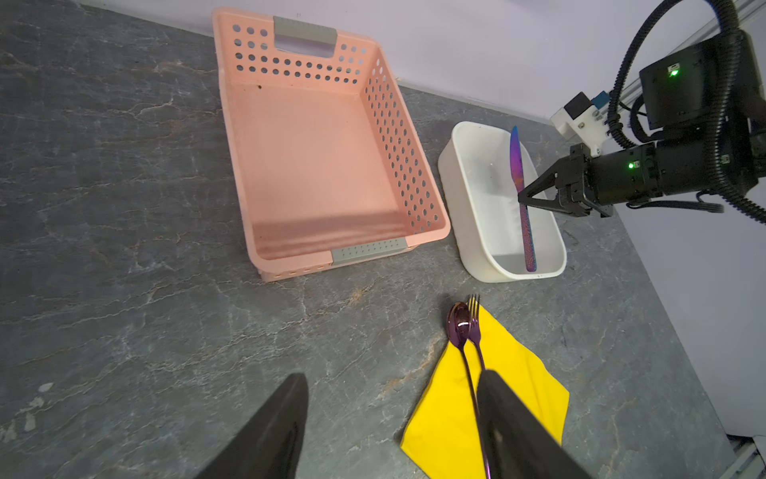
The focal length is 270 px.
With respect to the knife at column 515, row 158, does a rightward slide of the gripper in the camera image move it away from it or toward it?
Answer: toward it
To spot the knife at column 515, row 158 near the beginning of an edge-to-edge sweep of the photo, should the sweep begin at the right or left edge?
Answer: right
